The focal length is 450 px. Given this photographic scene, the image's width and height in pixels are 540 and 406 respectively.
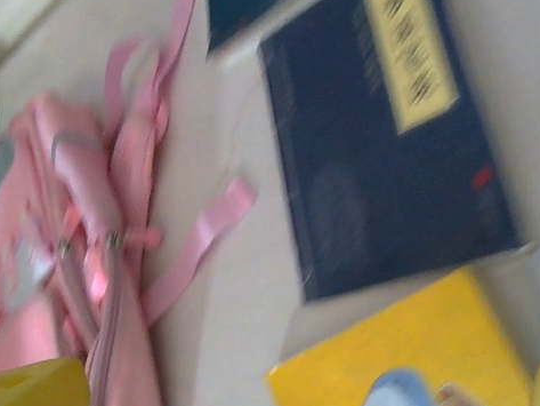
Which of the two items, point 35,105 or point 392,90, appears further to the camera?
point 35,105

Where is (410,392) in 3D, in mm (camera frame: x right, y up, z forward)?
(68, -92, 209)

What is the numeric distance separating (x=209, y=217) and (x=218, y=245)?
0.069ft

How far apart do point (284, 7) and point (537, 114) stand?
0.567ft

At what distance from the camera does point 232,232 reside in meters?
0.321

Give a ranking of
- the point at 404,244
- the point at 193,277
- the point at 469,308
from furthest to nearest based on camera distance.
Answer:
the point at 193,277 > the point at 404,244 > the point at 469,308

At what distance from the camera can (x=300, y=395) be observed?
252 millimetres

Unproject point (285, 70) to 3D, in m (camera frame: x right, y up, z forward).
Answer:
(0.011, 0.087, 0.299)

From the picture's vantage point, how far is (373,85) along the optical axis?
25.1 cm

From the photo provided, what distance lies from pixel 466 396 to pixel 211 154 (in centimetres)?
23.8

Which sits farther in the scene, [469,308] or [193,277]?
[193,277]

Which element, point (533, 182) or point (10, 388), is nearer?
point (10, 388)

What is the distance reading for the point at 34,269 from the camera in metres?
0.399

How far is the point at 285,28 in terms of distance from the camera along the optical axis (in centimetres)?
30.2

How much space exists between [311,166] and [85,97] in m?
0.319

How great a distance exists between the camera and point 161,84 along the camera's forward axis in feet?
1.312

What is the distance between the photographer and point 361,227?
246 mm

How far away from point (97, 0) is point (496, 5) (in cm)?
42.8

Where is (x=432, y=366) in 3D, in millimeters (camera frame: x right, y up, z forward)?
(76, -77, 202)

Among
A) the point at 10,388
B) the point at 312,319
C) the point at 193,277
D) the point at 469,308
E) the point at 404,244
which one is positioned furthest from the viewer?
the point at 193,277

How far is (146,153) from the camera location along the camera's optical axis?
37.4 cm

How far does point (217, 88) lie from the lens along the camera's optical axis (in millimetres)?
352

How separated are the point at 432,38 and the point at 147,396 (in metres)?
0.298
